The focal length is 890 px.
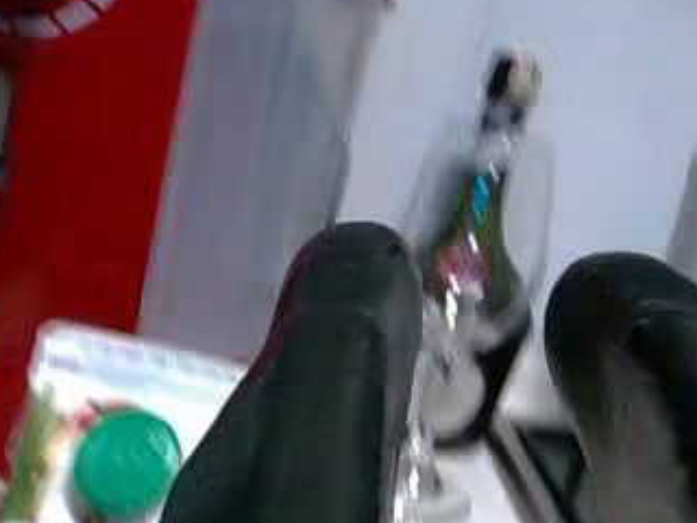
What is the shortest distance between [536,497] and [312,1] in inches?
11.30

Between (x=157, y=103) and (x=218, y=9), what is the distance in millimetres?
47

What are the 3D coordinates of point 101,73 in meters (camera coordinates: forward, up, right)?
(0.367, 0.078, -0.101)

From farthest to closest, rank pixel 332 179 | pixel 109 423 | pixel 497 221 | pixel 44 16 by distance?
pixel 497 221
pixel 332 179
pixel 44 16
pixel 109 423

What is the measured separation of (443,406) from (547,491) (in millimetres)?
75

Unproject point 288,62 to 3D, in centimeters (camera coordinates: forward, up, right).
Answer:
(37.9, 8.6, -2.6)

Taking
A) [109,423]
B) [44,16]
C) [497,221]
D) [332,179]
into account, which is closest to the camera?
[109,423]

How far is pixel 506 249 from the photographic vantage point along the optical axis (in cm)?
50.7

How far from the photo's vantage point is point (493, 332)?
45.5 centimetres

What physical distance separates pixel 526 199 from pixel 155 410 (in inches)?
12.81

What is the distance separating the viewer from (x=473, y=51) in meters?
0.594

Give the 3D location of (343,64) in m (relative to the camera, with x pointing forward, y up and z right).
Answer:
(0.405, 0.091, -0.002)

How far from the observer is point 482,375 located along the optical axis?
496 millimetres

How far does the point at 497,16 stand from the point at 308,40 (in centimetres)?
25.3

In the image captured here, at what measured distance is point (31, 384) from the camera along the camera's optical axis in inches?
9.91

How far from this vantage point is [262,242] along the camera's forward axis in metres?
0.405

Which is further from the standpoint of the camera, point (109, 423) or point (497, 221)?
point (497, 221)

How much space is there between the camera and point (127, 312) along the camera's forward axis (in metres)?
0.389

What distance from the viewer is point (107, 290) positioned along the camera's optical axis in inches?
15.16

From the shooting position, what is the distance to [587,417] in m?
0.088

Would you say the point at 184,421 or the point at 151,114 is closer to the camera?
the point at 184,421

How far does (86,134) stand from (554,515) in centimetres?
29.9

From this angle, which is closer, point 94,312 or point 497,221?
point 94,312
